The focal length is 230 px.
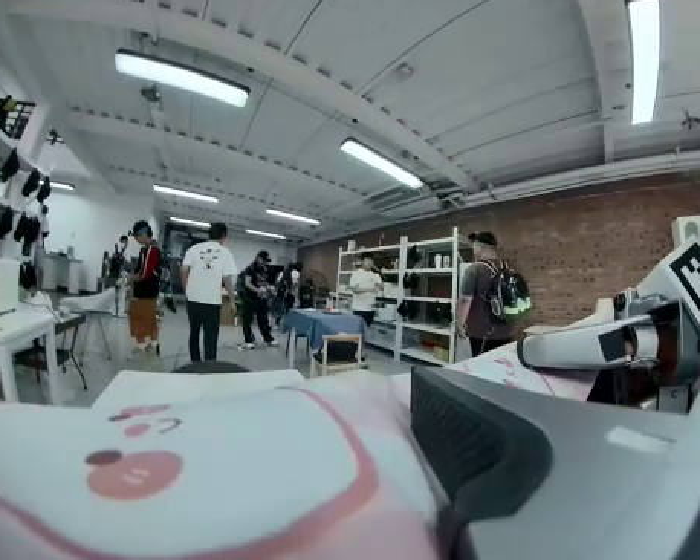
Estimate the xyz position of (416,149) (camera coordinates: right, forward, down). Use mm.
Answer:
(717, 2280, -1473)

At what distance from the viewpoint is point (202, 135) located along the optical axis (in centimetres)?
251.6

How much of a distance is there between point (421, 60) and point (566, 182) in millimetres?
2145

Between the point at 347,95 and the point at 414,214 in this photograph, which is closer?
the point at 347,95

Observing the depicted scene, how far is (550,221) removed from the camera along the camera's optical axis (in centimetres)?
221.2

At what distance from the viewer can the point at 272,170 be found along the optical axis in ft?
11.22

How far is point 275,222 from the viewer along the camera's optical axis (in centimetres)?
558.7

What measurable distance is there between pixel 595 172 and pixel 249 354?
195.80 inches

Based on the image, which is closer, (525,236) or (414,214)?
(525,236)

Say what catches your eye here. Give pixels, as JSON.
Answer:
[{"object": "cloth", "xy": [170, 487]}]

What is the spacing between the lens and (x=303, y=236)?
5698mm

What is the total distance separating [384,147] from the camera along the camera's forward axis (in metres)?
2.58

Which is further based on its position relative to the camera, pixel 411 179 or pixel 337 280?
pixel 337 280

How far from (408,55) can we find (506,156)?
1.83 metres

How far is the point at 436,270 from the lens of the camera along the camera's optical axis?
3017 mm

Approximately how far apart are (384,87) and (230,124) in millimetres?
1877

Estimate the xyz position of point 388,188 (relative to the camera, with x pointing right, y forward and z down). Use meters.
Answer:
(0.576, 3.336, -1.399)

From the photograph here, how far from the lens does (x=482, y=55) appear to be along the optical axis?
1076mm
